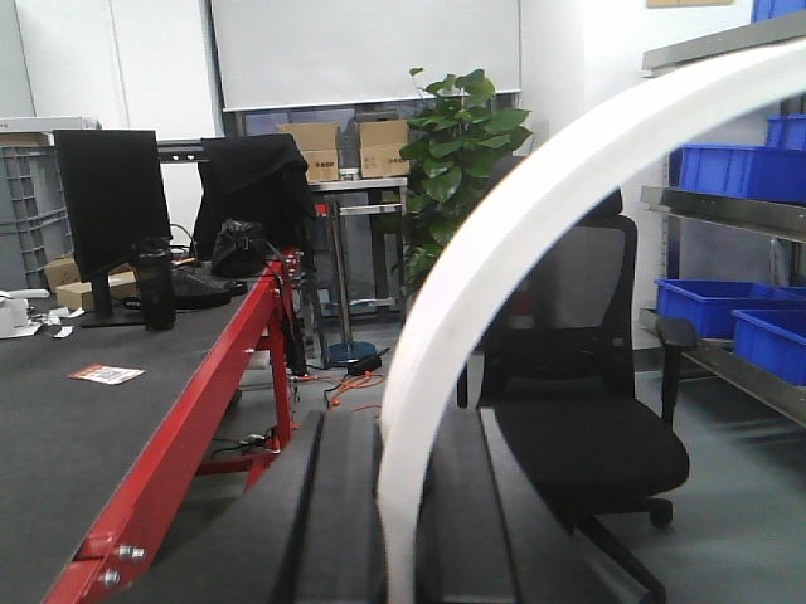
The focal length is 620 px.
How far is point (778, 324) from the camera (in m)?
2.115
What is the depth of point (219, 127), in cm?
336.2
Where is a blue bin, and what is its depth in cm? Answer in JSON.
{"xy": [771, 336], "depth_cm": 197.1}
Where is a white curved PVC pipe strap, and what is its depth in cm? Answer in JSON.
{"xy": [561, 181], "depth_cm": 8.0}
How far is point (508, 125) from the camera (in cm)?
302.9
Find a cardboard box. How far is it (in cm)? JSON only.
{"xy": [382, 137], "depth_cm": 312.7}
